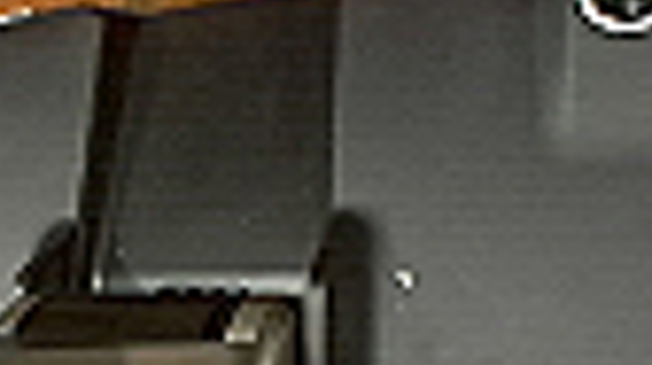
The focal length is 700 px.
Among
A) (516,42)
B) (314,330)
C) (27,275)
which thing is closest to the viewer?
(314,330)

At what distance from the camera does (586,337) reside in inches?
14.92

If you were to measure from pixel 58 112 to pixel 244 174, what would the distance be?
161mm

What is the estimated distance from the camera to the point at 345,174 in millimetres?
440

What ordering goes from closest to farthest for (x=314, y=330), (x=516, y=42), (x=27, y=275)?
(x=314, y=330)
(x=516, y=42)
(x=27, y=275)

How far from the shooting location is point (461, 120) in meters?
0.43

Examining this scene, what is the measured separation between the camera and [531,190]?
408 mm

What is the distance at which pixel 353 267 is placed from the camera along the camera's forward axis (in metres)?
0.41

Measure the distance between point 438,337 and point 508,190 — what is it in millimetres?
94

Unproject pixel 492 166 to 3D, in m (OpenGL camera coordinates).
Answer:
(0.096, 0.008, -0.418)

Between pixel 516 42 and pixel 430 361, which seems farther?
pixel 516 42

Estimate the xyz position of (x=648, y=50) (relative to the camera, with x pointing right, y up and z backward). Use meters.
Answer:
(0.178, 0.072, -0.412)

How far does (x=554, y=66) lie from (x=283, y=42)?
0.656ft

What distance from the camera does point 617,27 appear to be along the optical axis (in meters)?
0.42

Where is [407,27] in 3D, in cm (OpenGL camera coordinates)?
(5.0, 9.6, -45.6)

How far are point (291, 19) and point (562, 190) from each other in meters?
0.24

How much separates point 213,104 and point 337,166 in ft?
0.45

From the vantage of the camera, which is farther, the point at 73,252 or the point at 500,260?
the point at 73,252

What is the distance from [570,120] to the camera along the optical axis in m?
0.41

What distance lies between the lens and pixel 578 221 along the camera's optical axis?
39.7cm

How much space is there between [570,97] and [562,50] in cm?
2.9

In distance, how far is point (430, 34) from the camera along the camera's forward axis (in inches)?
17.74

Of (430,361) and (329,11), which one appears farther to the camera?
(329,11)
